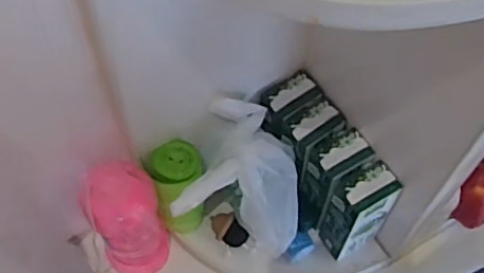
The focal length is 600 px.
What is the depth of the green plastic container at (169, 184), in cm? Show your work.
Opposite edges: (164, 142), (196, 230)
Real size ≈ 10.1 cm
Size in the image = √((196 - 164)² + (230 - 142)²) = 94 px
Distance from the camera = focal length × real size / size in the image = 600 × 10.1 / 94 = 64.5 cm
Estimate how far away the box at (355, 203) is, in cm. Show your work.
Opposite edges: (385, 163), (329, 253)
Real size ≈ 11.2 cm
Size in the image = √((385 - 329)² + (253 - 163)²) = 106 px
Distance from the camera = focal length × real size / size in the image = 600 × 11.2 / 106 = 63.4 cm
